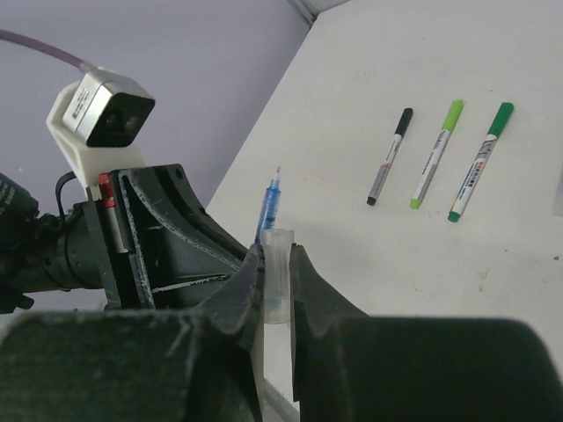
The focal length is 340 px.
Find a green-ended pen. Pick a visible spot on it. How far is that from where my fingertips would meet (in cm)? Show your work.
Where the fingertips would meet: pixel (279, 254), depth ≈ 14.9 cm
Green-ended pen: pixel (503, 114), depth ≈ 34.9 cm
Ahead = object depth − fingertip depth = 34.9 − 14.9 = 20.0 cm
Right of the fingertips ≈ 22.9 cm
Down from the fingertips ≈ -11.9 cm
Distance = √(ahead² + right² + down²) = √(20.0² + 22.9² + (-11.9)²) = 32.6 cm
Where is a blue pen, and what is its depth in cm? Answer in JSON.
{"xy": [268, 211], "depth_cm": 20.7}
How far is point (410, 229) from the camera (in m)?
0.37
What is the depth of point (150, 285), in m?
0.21
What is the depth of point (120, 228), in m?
0.20
